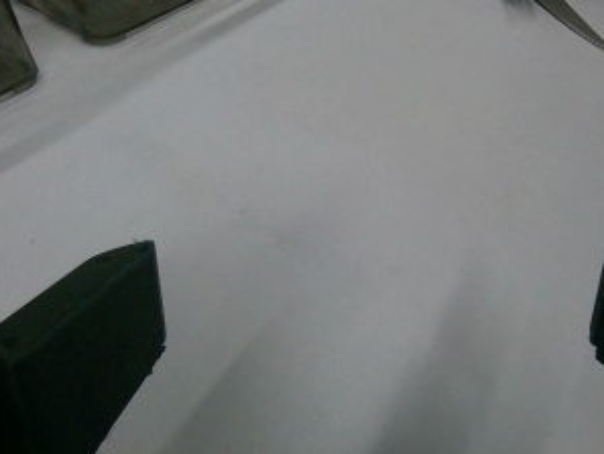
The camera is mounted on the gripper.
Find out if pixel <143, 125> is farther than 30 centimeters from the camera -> no
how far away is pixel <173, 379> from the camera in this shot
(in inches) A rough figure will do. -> 5
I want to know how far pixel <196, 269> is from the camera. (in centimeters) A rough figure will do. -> 14
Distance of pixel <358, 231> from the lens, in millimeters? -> 154
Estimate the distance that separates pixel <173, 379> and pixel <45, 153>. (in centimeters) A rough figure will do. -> 10
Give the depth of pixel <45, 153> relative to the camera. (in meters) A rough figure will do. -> 0.16
